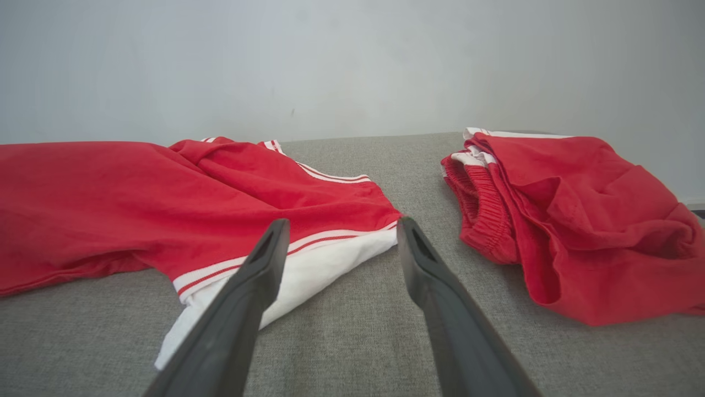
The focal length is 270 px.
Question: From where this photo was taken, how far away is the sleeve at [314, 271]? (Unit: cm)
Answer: Around 16.1 cm.

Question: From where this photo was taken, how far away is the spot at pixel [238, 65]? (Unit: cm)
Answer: Around 47.7 cm.

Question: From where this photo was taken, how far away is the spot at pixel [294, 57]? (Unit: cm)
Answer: Around 47.1 cm.

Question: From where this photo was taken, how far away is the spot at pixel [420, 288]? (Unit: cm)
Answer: Around 8.1 cm.

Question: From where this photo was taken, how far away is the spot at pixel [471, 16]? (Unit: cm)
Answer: Around 43.5 cm.

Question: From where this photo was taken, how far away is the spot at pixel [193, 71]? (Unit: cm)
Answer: Around 48.3 cm.

